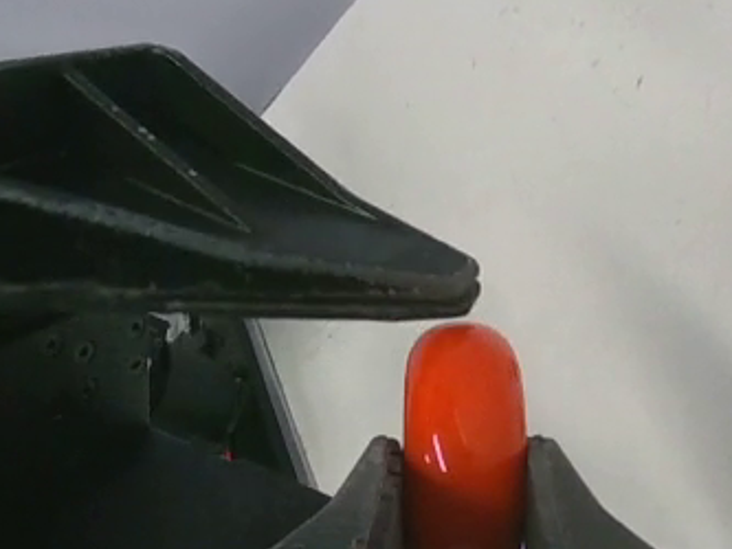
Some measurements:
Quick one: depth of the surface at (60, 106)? 16.1cm
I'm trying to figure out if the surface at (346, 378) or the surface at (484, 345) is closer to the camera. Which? the surface at (484, 345)
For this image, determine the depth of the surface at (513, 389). 13.4cm
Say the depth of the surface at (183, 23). 73.8cm
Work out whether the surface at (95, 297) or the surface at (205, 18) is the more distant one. the surface at (205, 18)
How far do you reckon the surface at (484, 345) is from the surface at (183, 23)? 65.9cm
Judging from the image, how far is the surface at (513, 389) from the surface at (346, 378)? 36.8cm
